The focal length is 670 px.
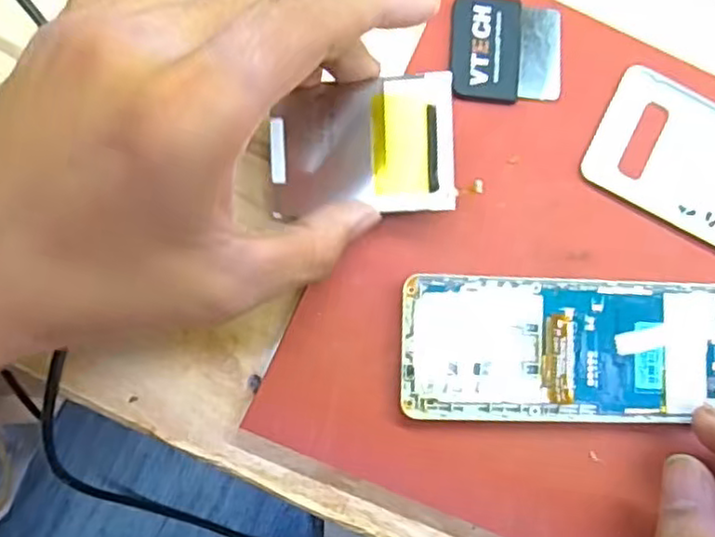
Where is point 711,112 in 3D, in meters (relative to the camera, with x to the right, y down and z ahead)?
(0.137, -0.060, 0.252)

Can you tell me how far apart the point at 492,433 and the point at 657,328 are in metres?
0.072

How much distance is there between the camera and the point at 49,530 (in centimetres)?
34.7

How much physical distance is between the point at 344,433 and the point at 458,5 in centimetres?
16.2

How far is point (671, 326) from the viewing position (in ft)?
0.755

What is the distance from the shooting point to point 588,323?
231 millimetres

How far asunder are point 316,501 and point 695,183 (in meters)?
0.184

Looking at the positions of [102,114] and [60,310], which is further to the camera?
[60,310]

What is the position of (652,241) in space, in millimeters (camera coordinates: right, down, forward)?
(110, -10, 241)

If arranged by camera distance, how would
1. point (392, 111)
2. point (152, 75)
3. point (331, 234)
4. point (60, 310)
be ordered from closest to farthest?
point (152, 75) < point (60, 310) < point (331, 234) < point (392, 111)

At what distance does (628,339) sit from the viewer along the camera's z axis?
23.0 cm

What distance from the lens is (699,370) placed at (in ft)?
0.744

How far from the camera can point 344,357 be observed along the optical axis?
0.777 feet

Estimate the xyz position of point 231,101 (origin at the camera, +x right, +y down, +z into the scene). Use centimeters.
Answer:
(-2.8, -3.7, 16.5)

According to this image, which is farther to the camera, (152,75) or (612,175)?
(612,175)

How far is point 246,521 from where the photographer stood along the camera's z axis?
35.6 cm

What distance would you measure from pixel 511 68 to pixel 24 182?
16.8 cm

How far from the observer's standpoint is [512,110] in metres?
0.254

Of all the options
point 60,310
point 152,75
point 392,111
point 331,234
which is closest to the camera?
point 152,75

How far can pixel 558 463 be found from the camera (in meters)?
0.225

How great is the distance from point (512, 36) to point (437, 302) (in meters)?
0.105

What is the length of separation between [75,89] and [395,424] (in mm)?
136

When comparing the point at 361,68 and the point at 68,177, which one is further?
the point at 361,68
